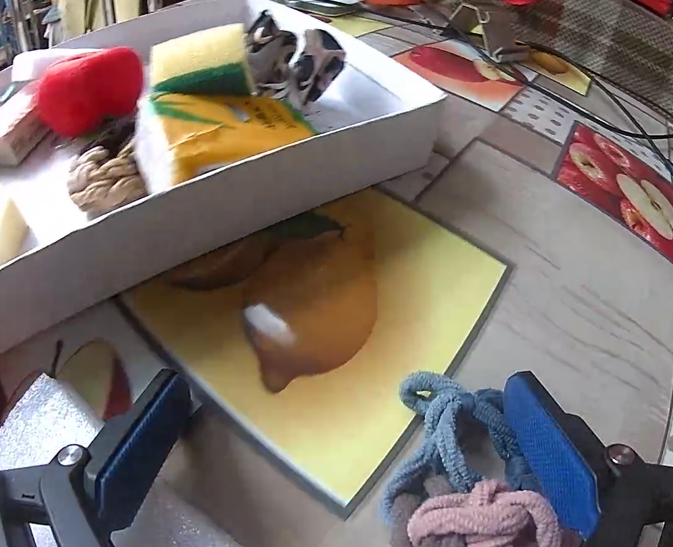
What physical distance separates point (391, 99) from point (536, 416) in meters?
0.169

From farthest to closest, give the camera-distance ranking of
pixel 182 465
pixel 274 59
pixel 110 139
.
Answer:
pixel 274 59 → pixel 110 139 → pixel 182 465

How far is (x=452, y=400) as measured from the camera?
107 mm

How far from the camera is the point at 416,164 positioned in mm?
184

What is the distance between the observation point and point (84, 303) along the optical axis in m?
0.121

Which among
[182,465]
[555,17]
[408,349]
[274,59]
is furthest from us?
[555,17]

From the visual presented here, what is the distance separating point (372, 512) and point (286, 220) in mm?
117

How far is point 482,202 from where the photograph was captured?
0.178 m

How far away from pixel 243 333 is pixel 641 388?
16.5 centimetres

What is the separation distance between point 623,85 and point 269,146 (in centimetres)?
55.3

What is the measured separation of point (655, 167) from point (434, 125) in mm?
234

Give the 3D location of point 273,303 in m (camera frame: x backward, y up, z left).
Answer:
(-0.137, -0.011, 0.023)

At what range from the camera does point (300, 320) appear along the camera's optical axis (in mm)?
133

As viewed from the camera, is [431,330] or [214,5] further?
[214,5]

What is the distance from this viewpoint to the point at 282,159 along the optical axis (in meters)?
0.129

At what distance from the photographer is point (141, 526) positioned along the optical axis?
0.076 m

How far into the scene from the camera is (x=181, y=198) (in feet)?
0.377

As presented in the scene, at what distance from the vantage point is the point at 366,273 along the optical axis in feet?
0.484

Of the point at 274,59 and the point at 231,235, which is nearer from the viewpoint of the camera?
the point at 231,235

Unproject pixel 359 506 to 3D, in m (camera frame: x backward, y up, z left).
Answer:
(-0.097, -0.068, -0.006)

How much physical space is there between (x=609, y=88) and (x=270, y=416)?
18.70 inches

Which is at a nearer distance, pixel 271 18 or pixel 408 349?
pixel 408 349

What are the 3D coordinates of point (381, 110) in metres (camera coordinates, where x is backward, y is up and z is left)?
(-0.197, 0.090, -0.024)
